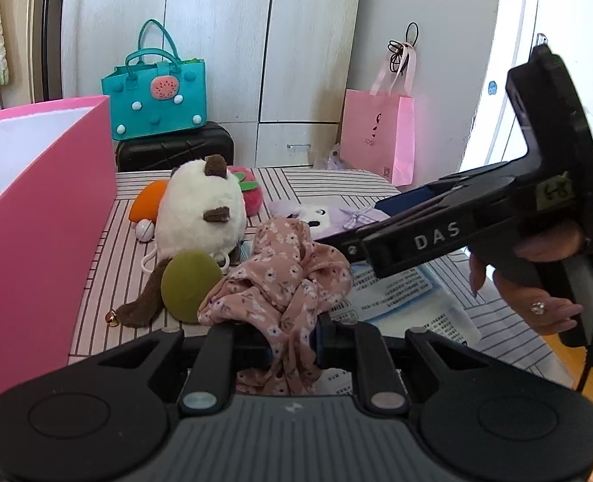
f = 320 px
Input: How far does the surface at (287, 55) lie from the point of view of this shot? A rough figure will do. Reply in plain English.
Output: Roughly 1.01 m.
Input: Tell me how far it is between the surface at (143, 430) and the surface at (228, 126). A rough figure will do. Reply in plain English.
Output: Best guess: 1.15 m.
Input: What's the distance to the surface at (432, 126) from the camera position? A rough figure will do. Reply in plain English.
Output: 0.78 m.
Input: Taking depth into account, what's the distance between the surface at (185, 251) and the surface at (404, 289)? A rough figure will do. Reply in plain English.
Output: They're about 0.14 m apart.
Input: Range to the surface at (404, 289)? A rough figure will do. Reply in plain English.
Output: Maybe 0.21 m.
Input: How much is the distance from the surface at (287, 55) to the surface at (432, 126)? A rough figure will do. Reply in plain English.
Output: ~0.58 m
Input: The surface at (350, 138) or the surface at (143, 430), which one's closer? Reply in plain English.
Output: I'd say the surface at (143, 430).
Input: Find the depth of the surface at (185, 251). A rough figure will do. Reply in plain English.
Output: I'd say 0.18 m.
